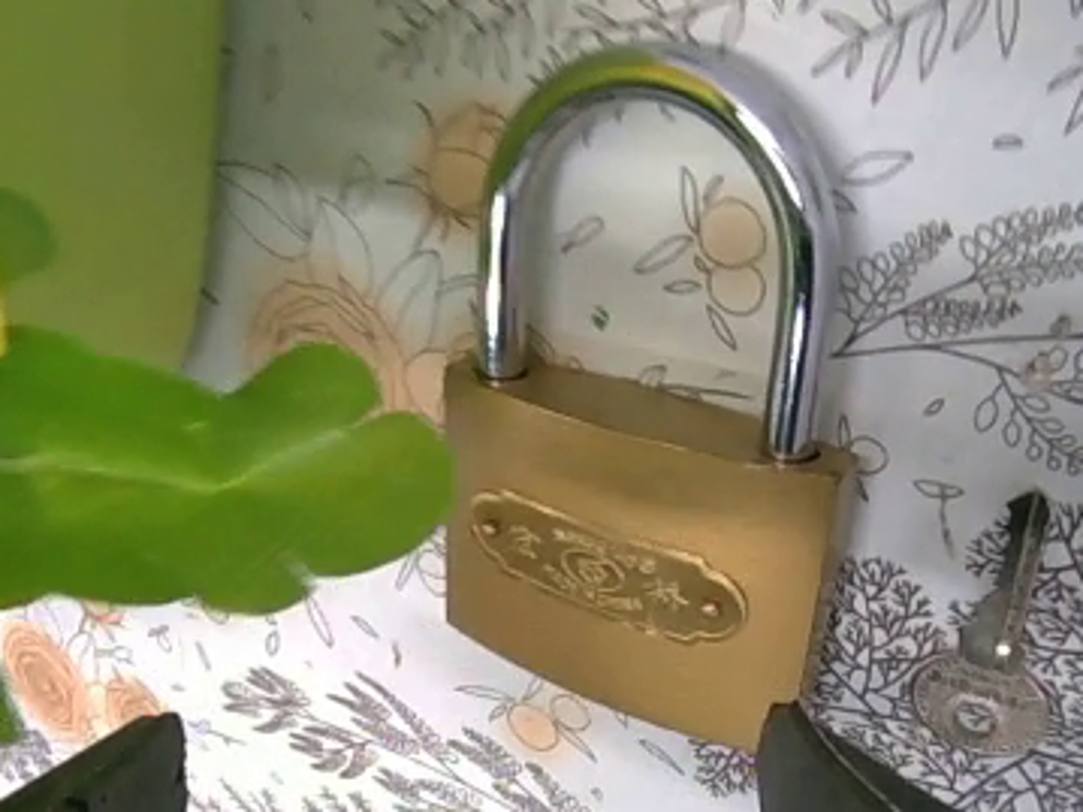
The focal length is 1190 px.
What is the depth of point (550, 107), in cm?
16.9
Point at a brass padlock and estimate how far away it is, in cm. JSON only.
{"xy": [647, 535], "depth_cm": 17.8}
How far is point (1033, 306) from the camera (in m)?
0.147
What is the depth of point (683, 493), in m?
0.171
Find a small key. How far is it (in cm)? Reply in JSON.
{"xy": [981, 701], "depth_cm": 17.5}
